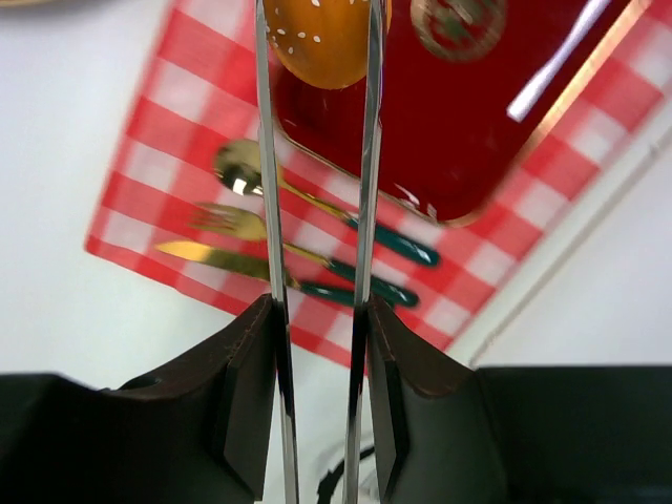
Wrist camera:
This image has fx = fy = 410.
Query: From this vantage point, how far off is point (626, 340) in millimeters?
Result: 370 mm.
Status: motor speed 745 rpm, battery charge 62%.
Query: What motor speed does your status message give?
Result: The motor speed is 745 rpm.
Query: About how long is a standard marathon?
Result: About 42 kilometres
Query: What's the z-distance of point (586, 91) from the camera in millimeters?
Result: 268 mm.
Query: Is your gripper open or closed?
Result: My gripper is open, with a gap between its two fingers.
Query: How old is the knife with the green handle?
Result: I can't tell the knife's age from a photo.
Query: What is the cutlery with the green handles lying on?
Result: A red and white checked cloth
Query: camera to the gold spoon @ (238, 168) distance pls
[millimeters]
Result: 284 mm.
